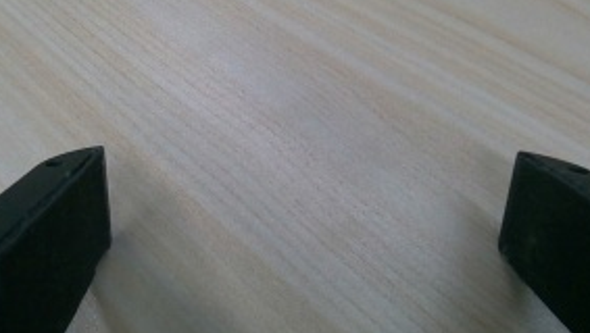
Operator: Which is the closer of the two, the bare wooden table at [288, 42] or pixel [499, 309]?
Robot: pixel [499, 309]
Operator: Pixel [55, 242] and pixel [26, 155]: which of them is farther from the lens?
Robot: pixel [26, 155]
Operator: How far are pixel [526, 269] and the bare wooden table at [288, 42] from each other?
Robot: 78 mm
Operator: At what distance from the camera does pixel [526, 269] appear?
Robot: 90 mm
